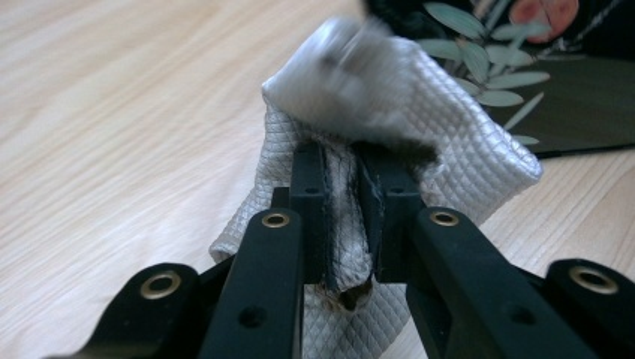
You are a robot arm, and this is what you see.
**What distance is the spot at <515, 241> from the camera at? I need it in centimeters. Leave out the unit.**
13.4

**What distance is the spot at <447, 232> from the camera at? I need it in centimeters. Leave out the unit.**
6.9

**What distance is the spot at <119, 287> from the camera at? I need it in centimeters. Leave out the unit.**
12.3

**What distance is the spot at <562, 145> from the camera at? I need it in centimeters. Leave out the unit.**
14.6

